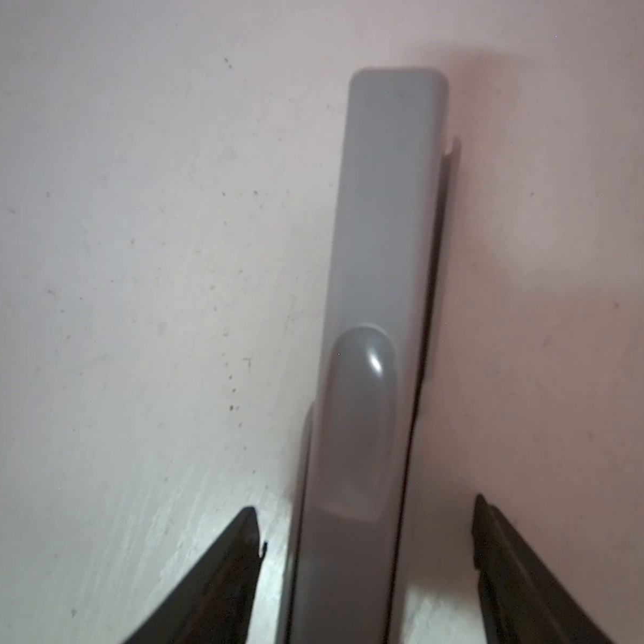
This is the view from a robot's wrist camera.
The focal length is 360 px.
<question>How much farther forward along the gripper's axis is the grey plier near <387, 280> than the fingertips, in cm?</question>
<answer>About 1.1 centimetres.</answer>
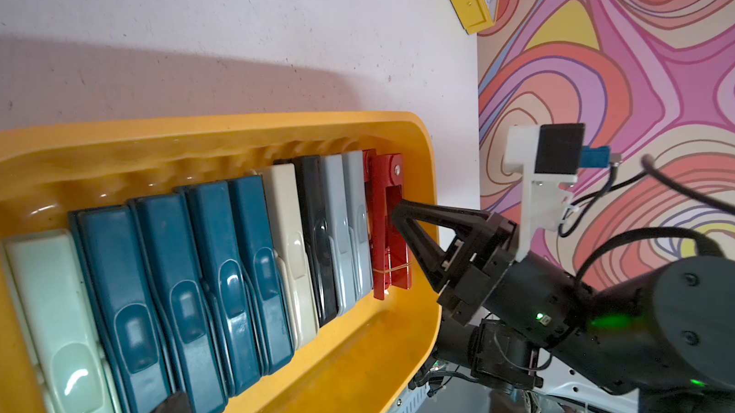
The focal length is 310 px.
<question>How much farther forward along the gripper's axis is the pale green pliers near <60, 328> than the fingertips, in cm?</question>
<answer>About 4.5 centimetres.</answer>
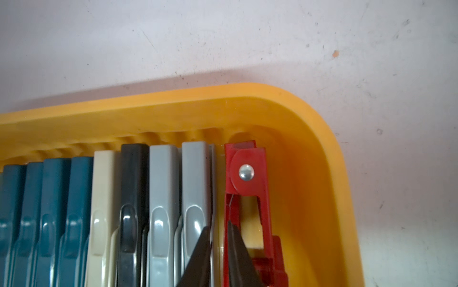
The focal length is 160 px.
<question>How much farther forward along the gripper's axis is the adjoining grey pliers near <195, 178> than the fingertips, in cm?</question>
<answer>About 4.7 centimetres.</answer>
